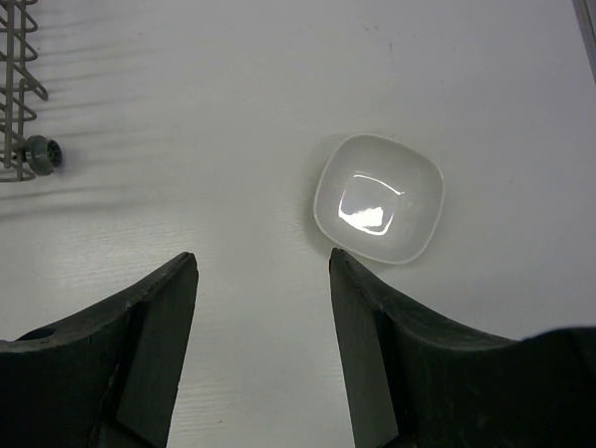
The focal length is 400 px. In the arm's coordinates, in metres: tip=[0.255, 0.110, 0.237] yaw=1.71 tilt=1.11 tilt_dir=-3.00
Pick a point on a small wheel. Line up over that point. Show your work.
Small wheel: at (44, 156)
Spot straight below the gripper: (273, 286)
Gap right in the image ~ -0.194 m
Gap up in the image ~ 0.109 m
Image right, in the arm's axes = (cos(yaw), sin(yaw)) = (cos(1.71), sin(1.71)) = (-0.139, 0.990)
Image up, in the arm's axes = (-sin(yaw), cos(yaw)) = (-0.990, -0.139)
Move = gap right * image right + gap up * image up = -0.194 * (-0.139, 0.990) + 0.109 * (-0.990, -0.139) = (-0.081, -0.207) m
New position = tip + move = (0.255, 0.110) + (-0.081, -0.207) = (0.174, -0.097) m
Distance to move = sqrt((-0.081)**2 + (-0.207)**2) = 0.222 m
Lined up before moving (within 0.02 m)? 0.222 >= 0.02, so no
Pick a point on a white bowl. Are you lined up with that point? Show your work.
White bowl: at (380, 191)
Spot straight below the gripper: (273, 286)
Gap right in the image ~ 0.103 m
Gap up in the image ~ 0.088 m
Image right, in the arm's axes = (cos(yaw), sin(yaw)) = (cos(1.71), sin(1.71)) = (-0.139, 0.990)
Image up, in the arm's axes = (-sin(yaw), cos(yaw)) = (-0.990, -0.139)
Move = gap right * image right + gap up * image up = 0.103 * (-0.139, 0.990) + 0.088 * (-0.990, -0.139) = (-0.101, 0.090) m
New position = tip + move = (0.255, 0.110) + (-0.101, 0.090) = (0.154, 0.200) m
Distance to move = sqrt((-0.101)**2 + 0.090**2) = 0.135 m
Lined up (within 0.02 m)? 0.135 >= 0.02, so no
